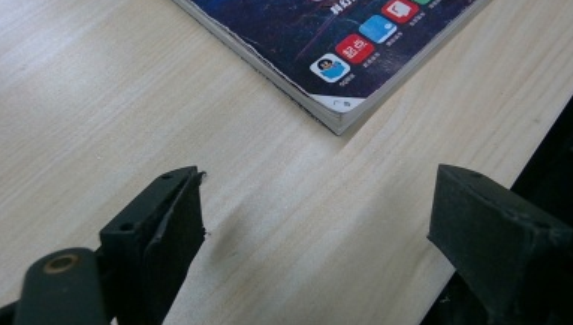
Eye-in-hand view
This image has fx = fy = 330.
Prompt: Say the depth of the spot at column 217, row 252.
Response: 0.113 m

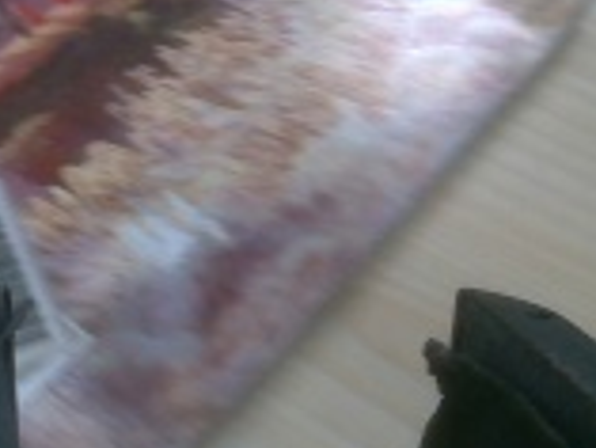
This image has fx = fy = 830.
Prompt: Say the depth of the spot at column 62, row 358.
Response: 0.136 m

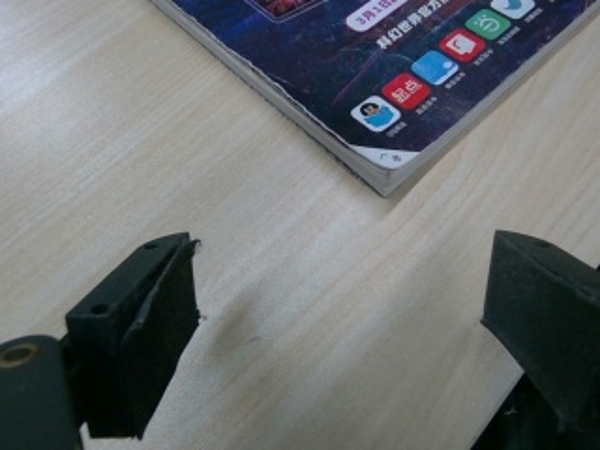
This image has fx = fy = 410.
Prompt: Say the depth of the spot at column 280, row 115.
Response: 0.145 m

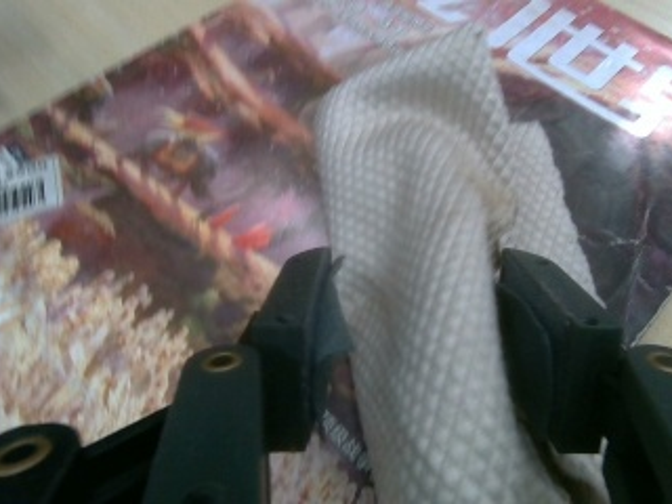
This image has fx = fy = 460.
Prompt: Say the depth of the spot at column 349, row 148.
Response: 0.124 m

